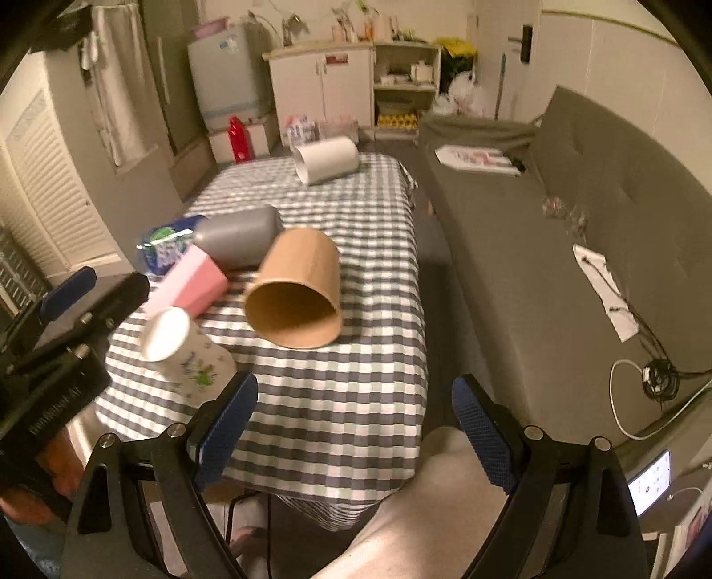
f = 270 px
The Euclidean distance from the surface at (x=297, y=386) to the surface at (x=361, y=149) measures 1840 millimeters.
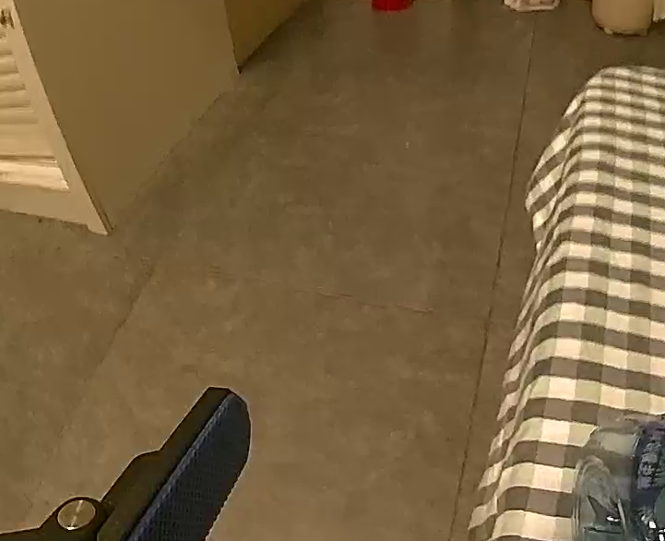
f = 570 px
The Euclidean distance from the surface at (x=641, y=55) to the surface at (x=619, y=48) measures 69 millimeters.
